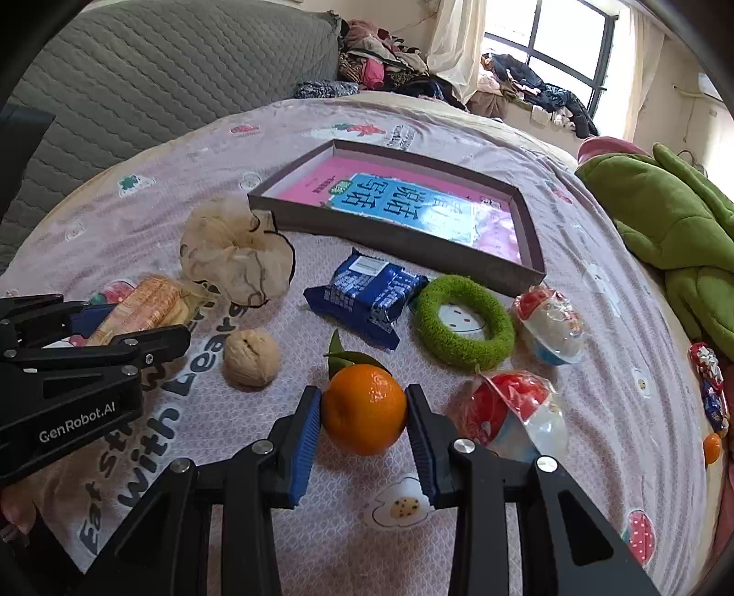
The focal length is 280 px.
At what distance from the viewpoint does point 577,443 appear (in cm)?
13.9

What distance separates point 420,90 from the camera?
4.489 ft

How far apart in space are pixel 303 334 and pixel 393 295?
62mm

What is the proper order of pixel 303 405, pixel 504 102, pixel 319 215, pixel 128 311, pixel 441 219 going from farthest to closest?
pixel 504 102 → pixel 441 219 → pixel 319 215 → pixel 128 311 → pixel 303 405

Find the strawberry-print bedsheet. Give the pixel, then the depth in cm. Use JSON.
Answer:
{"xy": [320, 527], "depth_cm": 10.4}

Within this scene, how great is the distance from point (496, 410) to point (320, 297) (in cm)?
12.5

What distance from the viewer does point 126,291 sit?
7.08 inches

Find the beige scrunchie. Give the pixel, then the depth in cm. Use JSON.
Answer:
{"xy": [236, 256], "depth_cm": 16.6}

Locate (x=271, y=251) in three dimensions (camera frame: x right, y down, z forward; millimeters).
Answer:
(-61, -46, 174)

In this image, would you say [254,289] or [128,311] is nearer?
[128,311]

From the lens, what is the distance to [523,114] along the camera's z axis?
176.9cm

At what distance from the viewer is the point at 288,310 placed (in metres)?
0.19

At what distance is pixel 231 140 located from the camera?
0.44m

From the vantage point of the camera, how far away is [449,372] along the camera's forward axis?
0.17m

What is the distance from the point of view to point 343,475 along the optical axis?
122 millimetres

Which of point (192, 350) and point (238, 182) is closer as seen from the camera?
point (192, 350)

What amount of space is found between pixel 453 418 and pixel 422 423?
7.2 centimetres

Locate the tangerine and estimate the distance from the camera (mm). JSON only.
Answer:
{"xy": [364, 415], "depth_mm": 99}

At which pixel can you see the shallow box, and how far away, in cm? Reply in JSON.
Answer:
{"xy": [399, 242], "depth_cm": 24.0}

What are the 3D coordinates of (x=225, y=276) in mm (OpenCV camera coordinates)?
(-89, -28, 164)

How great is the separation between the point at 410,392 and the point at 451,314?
110 mm
